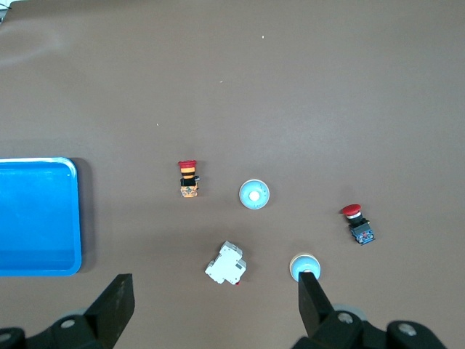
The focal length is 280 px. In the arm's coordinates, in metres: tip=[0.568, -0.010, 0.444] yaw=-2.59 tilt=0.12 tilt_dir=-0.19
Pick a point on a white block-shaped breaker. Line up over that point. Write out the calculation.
White block-shaped breaker: at (228, 267)
Going straight down, the gripper lands at: (245, 198)
Offset right in the image ≈ -0.037 m
Offset up in the image ≈ -0.144 m
Image right, in the arm's axes = (cos(yaw), sin(yaw)) = (cos(-2.59), sin(-2.59)) = (-0.852, -0.524)
Image up, in the arm's axes = (-sin(yaw), cos(yaw)) = (0.524, -0.852)
Move = offset right × image right + offset up × image up = -0.037 × (-0.852, -0.524) + (-0.144) × (0.524, -0.852) = (-0.044, 0.142) m
Goal = tip + move = (0.568, -0.010) + (-0.044, 0.142) = (0.524, 0.132) m
Distance to move = √((-0.044)² + 0.142²) = 0.149 m
Lined up before moving (within 0.02 m)? 0.149 ≥ 0.02, so no
